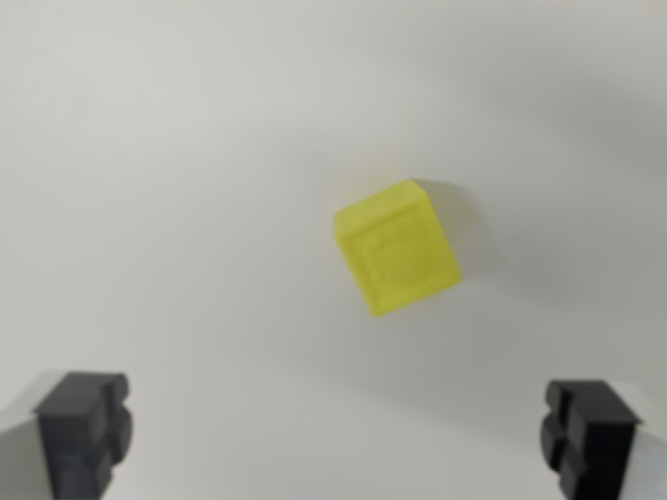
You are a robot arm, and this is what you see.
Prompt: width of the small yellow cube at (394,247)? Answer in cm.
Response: 5.3 centimeters

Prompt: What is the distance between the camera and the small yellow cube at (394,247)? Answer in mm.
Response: 284 millimeters

